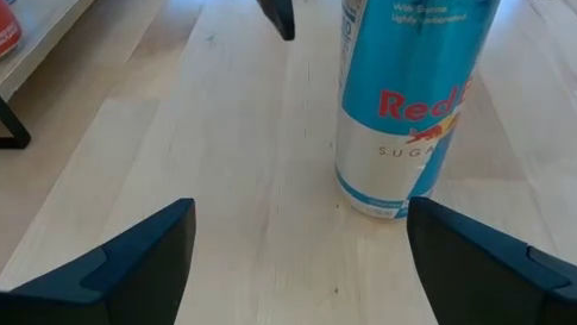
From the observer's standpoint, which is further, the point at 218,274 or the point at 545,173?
the point at 545,173

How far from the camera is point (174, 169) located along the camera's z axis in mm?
238

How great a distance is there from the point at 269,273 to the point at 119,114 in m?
0.17

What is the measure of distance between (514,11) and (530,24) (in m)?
0.02

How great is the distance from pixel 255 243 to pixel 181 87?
5.97 inches

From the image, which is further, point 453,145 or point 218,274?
point 453,145

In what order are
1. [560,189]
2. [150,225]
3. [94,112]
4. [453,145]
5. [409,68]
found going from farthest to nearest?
[94,112] > [453,145] > [560,189] > [409,68] > [150,225]

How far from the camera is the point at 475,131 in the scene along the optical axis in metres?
0.25

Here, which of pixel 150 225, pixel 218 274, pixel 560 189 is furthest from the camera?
pixel 560 189

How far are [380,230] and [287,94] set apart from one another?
4.90 inches

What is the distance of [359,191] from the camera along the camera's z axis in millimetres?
200

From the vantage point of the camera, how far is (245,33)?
341mm

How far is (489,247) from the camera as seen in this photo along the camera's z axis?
0.08 metres

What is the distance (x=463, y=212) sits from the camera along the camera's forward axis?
0.21 meters

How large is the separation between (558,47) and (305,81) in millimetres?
195

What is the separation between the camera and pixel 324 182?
228 millimetres

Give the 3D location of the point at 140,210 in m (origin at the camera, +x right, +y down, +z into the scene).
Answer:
(-0.086, 0.028, 0.219)

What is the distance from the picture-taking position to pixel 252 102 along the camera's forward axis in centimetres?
27.7

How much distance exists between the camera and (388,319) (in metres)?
0.18

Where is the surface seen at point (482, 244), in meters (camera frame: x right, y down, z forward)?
(0.038, 0.016, 0.078)

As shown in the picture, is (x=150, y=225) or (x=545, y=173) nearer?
(x=150, y=225)

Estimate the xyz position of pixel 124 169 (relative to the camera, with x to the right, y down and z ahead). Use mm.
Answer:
(-106, 5, 240)

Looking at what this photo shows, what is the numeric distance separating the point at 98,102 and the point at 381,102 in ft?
0.75
